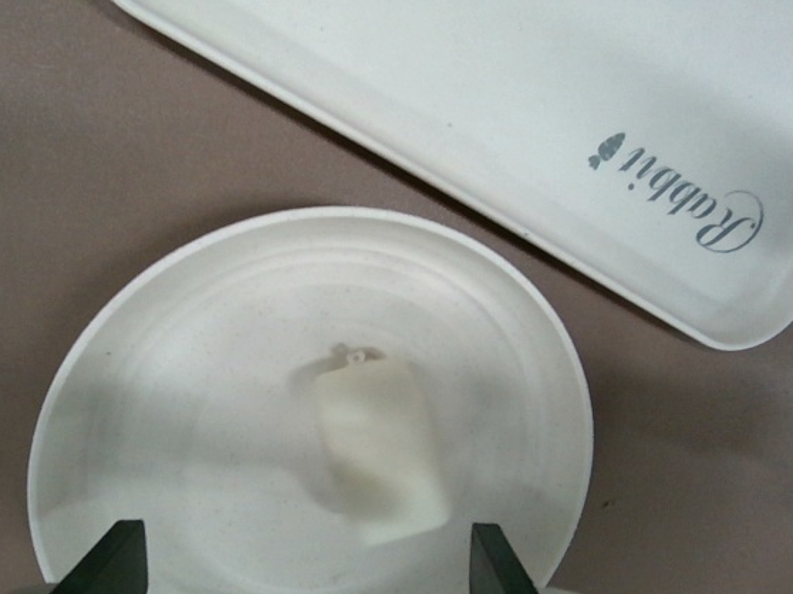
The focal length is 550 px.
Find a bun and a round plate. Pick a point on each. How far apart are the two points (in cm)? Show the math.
Bun: pixel (374, 452), depth ~ 20.4 cm
Round plate: pixel (169, 428), depth ~ 19.0 cm
Gap in the image plane ~ 7.2 cm
Depth gap = 20.4 - 19.0 = 1.4 cm
Distance = sqrt(gap in the image plane**2 + depth gap**2) = sqrt(7.2**2 + 1.4**2) = 7.3 cm
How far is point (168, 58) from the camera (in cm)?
16.7
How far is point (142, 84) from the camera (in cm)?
16.8
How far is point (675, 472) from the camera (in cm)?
24.7
